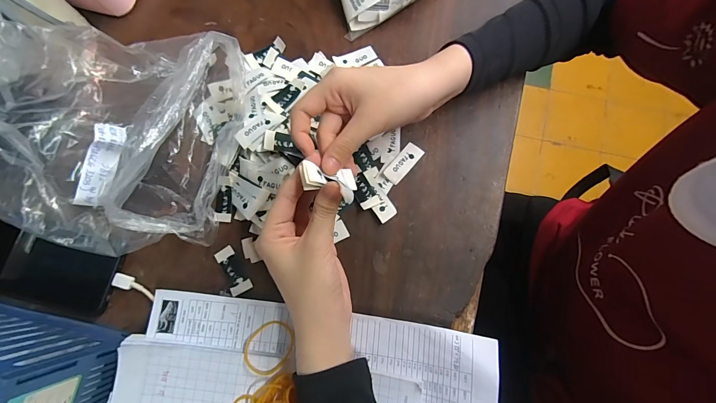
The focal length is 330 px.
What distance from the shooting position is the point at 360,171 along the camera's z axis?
0.332 m

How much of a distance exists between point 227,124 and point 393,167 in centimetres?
17.8

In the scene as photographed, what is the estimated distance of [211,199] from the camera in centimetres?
31.1

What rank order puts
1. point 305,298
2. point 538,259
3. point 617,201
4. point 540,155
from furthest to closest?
point 540,155 → point 538,259 → point 617,201 → point 305,298

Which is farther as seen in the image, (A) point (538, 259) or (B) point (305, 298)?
(A) point (538, 259)

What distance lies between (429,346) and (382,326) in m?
0.043

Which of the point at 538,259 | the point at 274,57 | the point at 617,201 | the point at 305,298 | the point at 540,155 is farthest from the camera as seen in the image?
the point at 540,155

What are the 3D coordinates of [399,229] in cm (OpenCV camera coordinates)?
(4.2, 2.8, 32.7)

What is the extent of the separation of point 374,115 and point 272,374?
0.230 m

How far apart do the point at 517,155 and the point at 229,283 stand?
103.8 cm

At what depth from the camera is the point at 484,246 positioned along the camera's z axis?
323 mm

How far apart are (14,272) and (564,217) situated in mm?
745

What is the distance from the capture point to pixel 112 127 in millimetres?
306

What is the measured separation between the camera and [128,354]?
0.262 m

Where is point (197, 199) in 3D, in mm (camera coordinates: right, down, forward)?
(-152, -2, 309)

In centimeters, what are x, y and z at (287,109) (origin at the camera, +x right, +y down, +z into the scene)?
(-7.3, -9.6, 34.0)

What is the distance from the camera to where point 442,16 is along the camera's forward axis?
37.4 centimetres

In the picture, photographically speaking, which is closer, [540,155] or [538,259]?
[538,259]

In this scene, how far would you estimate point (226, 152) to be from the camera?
1.109 ft

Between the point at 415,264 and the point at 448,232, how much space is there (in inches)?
1.84

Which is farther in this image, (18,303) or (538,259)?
(538,259)

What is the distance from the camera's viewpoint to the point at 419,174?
1.115 ft

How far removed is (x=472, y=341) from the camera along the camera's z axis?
0.881ft
